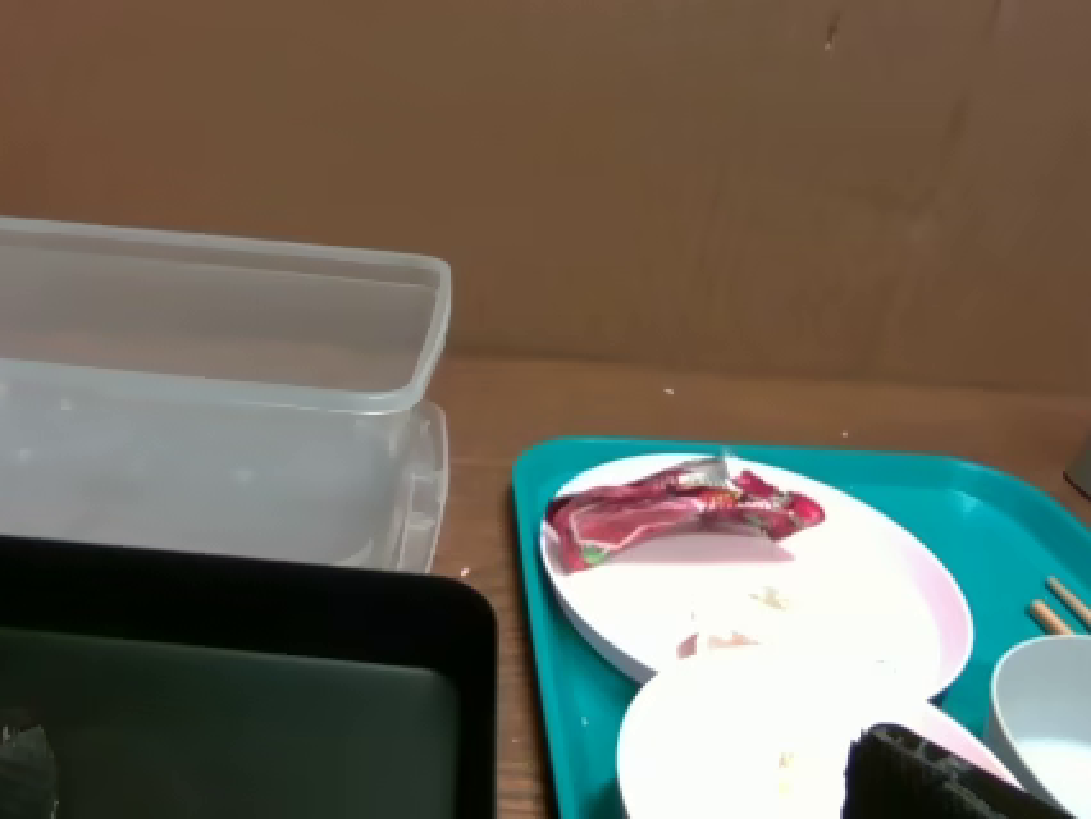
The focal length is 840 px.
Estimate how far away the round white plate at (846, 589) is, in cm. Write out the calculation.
Physical size ≈ 18.2 cm
Edge pixels: (547, 564), (957, 586)
Apparent size = √((957 - 547)² + (586 - 564)²) = 411 px
Distance from the camera = focal length × physical size / apparent size = 840 × 18.2 / 411 = 37.2 cm
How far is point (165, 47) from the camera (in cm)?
50.3
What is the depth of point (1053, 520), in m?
0.442
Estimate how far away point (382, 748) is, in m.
0.298
